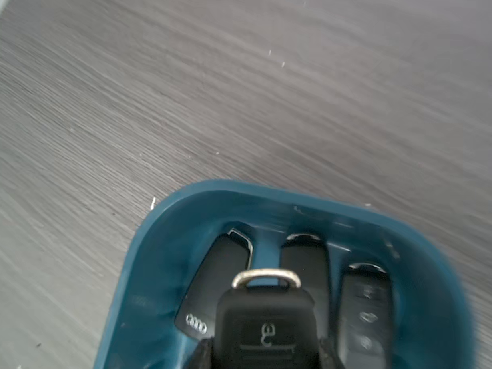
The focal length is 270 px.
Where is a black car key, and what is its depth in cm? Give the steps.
Pixel: (365, 314)
Opposite edges: (338, 327), (393, 329)
Span in the image = sqrt((393 - 338)^2 + (329 - 327)^2) = 55 px
Actual span: about 3.2 cm
Distance from the camera = focal length * actual span / span in the image = 270 * 3.2 / 55 = 15.7 cm
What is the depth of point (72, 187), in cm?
22.7
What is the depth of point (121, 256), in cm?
21.1
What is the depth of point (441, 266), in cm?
11.5
